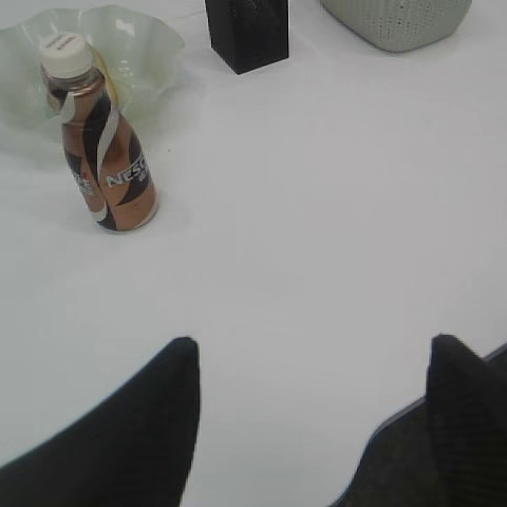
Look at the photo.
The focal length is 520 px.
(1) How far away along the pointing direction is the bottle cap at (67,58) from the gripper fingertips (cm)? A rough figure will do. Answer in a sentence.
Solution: Depth-wise, along the approach, the bottle cap at (67,58) lies in front of the fingers by 26 centimetres.
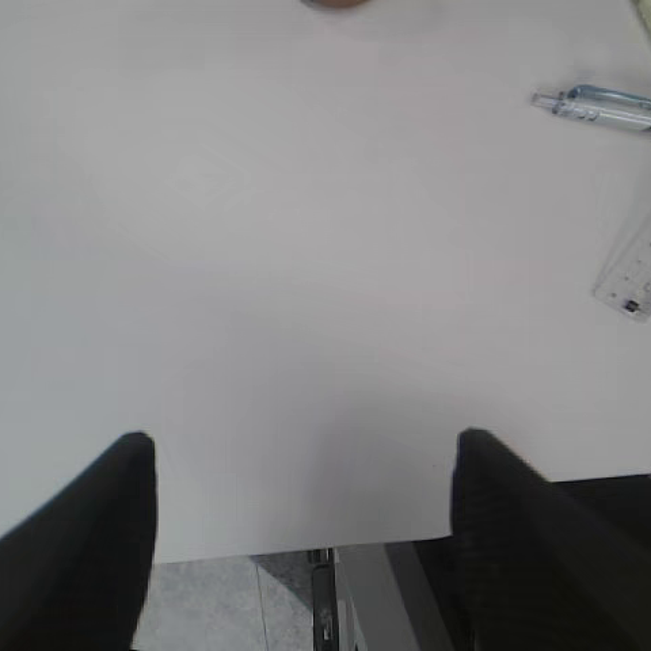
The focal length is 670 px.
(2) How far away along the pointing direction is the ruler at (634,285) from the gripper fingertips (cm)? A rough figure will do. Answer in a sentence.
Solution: Depth-wise, along the approach, the ruler at (634,285) lies in front of the fingers by 22 centimetres.
